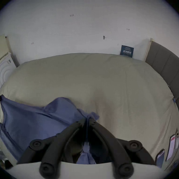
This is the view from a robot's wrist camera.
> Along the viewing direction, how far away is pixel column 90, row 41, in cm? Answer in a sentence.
Pixel column 90, row 41 sits 61.5cm from the camera.
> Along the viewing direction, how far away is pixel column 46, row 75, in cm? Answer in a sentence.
Pixel column 46, row 75 sits 39.4cm from the camera.
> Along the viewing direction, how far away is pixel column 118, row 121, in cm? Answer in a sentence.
Pixel column 118, row 121 sits 20.9cm from the camera.
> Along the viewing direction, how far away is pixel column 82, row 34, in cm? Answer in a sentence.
Pixel column 82, row 34 sits 55.5cm from the camera.
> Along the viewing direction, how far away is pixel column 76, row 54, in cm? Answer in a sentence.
Pixel column 76, row 54 sits 65.4cm from the camera.
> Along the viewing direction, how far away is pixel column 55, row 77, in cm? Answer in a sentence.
Pixel column 55, row 77 sits 37.6cm from the camera.
